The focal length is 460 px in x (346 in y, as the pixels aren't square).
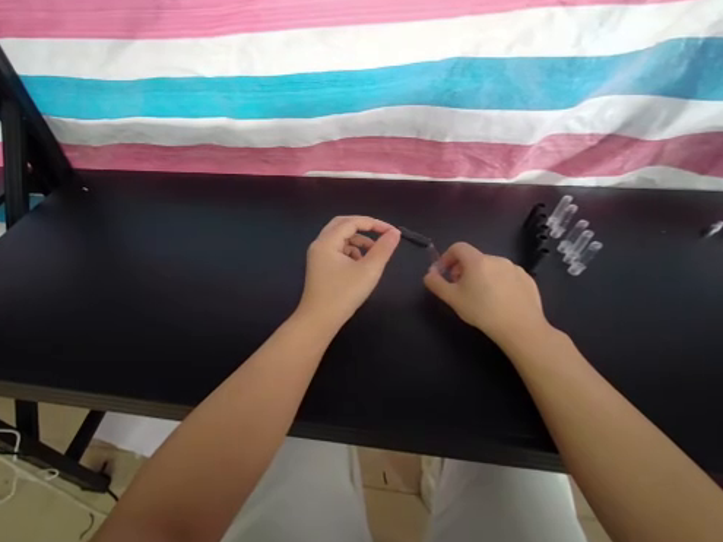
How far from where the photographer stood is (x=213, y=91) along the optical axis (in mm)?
455

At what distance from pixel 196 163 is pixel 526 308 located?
0.471m

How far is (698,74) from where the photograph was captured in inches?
18.52

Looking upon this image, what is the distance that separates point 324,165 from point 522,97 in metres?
0.242

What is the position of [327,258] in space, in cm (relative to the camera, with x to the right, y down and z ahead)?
(-3.0, -1.4, 37.6)

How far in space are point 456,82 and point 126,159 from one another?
456 millimetres

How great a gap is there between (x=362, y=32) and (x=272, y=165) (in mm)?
253

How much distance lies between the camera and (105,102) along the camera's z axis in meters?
0.486

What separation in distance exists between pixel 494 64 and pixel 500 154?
145 mm

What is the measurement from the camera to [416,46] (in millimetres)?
420

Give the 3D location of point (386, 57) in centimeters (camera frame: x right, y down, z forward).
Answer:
(2.5, -28.0, 43.1)

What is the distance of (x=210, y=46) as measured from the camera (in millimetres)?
396

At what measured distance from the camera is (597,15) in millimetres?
398

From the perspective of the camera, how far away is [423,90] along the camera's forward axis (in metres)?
0.479

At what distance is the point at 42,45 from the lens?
1.389 ft

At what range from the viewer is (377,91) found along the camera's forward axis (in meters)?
0.474

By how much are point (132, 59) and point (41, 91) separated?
0.173m

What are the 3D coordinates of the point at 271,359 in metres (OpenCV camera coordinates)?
(-0.067, 0.082, 0.347)
